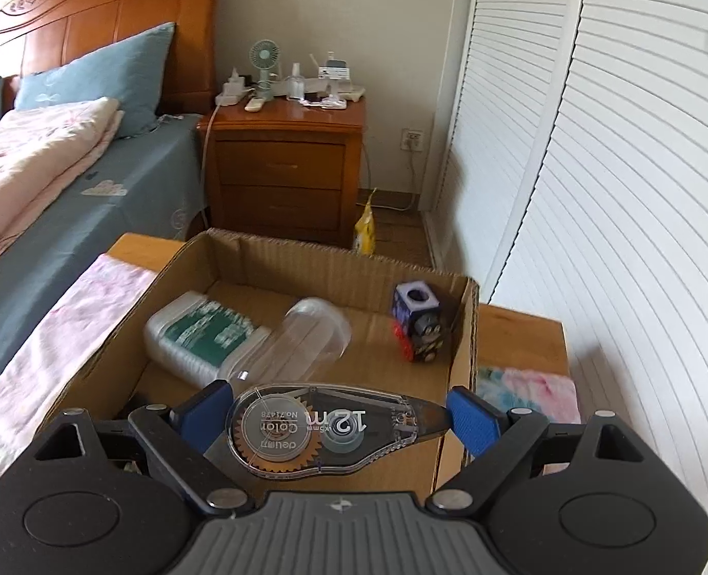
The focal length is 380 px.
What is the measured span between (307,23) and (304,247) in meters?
1.176

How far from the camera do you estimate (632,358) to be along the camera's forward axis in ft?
1.140

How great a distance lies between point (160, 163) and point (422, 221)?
42.26 inches

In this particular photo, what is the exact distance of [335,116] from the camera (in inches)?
40.29

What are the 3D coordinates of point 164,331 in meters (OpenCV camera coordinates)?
(-0.140, 0.032, 0.256)

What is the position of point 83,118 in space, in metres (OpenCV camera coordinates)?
(-0.734, -0.474, 0.774)

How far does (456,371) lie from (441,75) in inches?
50.79

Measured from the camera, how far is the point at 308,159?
3.456ft

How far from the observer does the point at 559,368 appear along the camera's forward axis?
341 millimetres

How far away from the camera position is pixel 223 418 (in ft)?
0.402

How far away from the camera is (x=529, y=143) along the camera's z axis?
0.679m

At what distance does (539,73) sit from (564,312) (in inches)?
18.78

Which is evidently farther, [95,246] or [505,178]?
[505,178]

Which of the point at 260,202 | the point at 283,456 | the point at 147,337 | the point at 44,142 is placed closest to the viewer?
the point at 283,456

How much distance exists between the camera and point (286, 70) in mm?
1169

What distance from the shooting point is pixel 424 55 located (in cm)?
117.9
